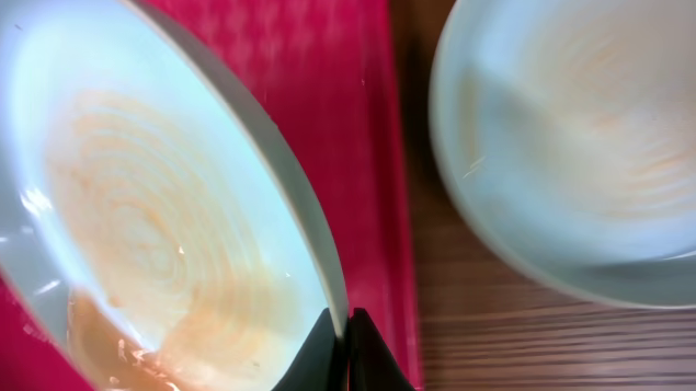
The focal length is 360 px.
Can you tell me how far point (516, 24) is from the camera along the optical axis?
0.533 ft

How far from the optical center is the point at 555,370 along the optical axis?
0.180 m

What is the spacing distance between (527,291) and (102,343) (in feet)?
0.637

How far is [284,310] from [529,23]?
0.162 m

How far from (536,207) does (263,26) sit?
16.6 cm

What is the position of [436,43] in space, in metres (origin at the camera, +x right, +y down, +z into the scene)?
(0.043, -0.075, 0.174)

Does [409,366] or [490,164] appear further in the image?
[409,366]

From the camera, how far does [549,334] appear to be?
0.179 m

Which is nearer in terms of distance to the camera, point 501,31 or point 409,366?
point 501,31

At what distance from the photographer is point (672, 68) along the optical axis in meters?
0.153

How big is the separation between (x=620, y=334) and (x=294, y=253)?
172mm

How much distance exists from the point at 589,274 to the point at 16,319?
351 millimetres

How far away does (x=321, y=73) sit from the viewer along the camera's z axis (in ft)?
0.606

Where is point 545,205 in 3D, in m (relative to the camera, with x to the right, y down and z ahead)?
(0.094, 0.005, 0.169)

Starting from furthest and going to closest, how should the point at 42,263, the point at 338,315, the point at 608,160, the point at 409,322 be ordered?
the point at 409,322 → the point at 608,160 → the point at 42,263 → the point at 338,315

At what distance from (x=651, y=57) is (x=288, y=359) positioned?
193 millimetres

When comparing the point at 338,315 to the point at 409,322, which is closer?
the point at 338,315

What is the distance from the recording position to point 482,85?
0.550 feet

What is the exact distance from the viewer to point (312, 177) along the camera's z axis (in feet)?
0.629

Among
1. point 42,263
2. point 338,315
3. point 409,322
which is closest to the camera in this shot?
point 338,315

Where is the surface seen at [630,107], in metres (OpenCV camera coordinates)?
(0.126, -0.039, 0.158)

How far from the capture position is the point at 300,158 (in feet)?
0.629

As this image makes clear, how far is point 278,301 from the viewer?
11.0 cm
